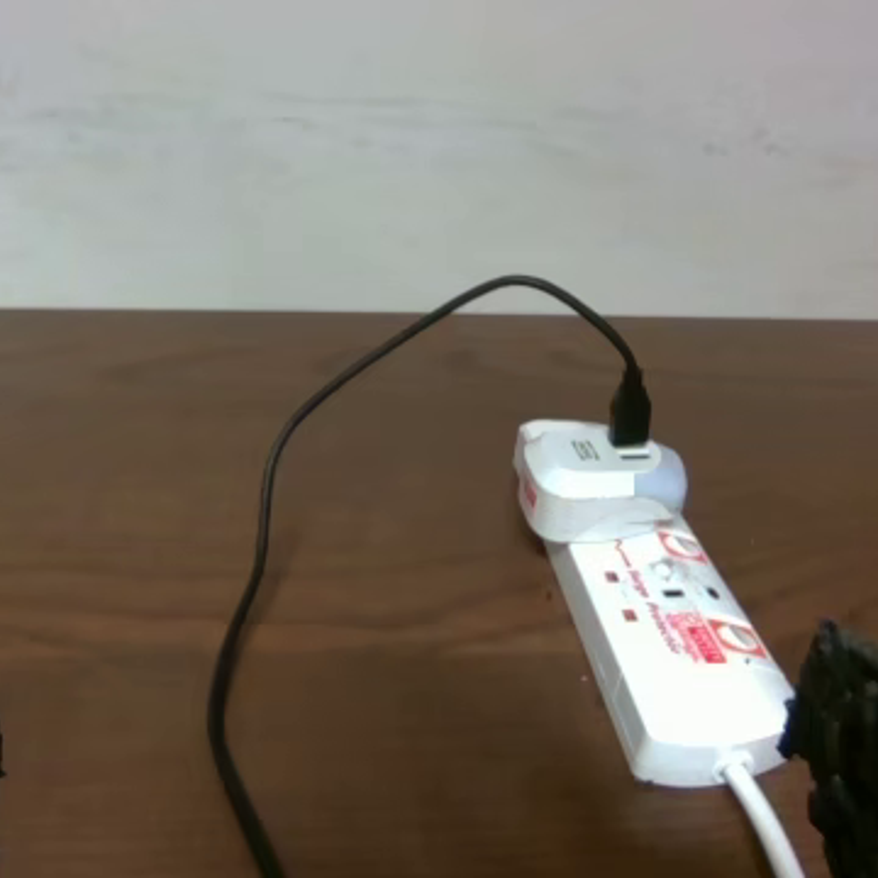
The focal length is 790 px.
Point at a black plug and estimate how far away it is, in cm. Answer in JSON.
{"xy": [632, 403], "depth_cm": 33.8}
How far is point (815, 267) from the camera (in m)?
0.615
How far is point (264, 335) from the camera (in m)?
0.582
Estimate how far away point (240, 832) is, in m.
0.253
